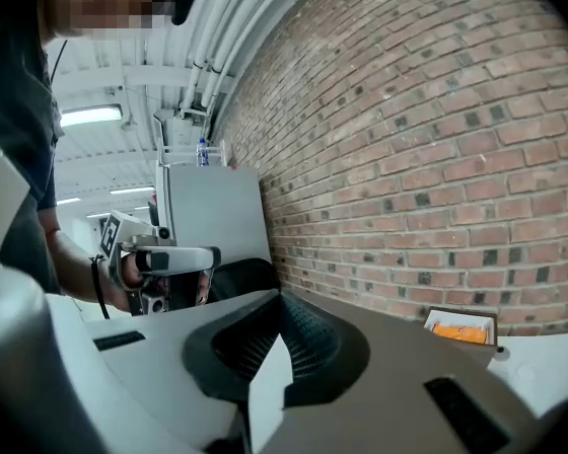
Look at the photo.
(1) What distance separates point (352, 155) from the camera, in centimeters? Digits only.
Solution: 48.9
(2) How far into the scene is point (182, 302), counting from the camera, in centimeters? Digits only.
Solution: 17.7
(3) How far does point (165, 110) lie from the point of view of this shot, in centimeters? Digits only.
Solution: 137.8
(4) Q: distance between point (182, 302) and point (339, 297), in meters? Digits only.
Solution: 0.649
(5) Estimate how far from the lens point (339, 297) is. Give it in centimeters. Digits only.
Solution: 64.6
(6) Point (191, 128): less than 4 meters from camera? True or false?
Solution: True
